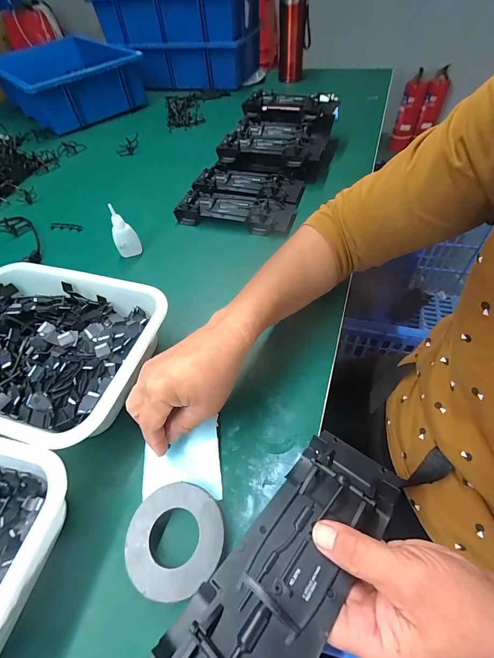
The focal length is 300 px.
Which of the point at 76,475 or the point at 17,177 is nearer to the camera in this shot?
the point at 76,475

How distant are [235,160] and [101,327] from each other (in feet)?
1.417

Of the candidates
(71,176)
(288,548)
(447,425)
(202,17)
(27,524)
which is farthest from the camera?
(202,17)

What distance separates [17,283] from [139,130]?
1.825 feet

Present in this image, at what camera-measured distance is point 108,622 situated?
0.733 ft

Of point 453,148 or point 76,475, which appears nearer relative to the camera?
point 453,148

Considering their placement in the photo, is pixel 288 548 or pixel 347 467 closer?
pixel 288 548

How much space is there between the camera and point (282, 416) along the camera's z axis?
1.003ft

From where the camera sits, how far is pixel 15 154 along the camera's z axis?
653mm

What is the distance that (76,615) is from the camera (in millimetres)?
226

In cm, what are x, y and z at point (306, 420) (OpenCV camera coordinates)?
(6.0, 9.1, 30.1)

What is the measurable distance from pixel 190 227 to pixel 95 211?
0.656 ft

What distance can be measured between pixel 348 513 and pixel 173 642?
136mm

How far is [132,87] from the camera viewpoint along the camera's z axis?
0.864 meters

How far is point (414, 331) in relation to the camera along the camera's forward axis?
73.5 centimetres

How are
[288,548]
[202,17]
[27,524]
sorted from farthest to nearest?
[202,17]
[27,524]
[288,548]

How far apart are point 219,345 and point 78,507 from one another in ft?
0.633

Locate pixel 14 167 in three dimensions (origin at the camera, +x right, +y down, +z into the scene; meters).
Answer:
(-0.508, -0.353, 0.662)

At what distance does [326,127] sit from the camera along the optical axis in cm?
61.7

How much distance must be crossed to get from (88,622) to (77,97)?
103.6cm

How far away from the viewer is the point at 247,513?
10.18 inches

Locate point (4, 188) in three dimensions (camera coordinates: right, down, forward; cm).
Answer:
(-49.7, -28.9, 62.0)

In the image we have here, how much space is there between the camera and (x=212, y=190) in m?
0.550
